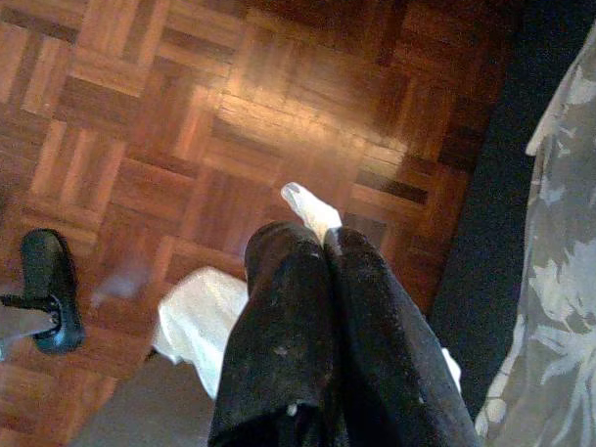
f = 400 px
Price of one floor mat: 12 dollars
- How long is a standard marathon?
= A standard marathon is about 42.2 kilometres long.
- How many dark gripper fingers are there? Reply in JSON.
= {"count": 2}
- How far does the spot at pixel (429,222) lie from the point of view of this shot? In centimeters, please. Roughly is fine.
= 70
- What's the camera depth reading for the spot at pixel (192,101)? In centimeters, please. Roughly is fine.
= 67
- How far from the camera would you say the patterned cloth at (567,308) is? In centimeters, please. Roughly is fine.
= 37
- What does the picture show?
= A dark gripper holds something white above a wooden parquet floor, with a dark shoe or sandal on the left and floral fabric on the right.
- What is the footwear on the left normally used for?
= It is worn to cover and protect the foot.
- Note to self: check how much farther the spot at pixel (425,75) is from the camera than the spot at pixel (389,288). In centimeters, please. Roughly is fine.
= 62
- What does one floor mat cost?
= 12 dollars
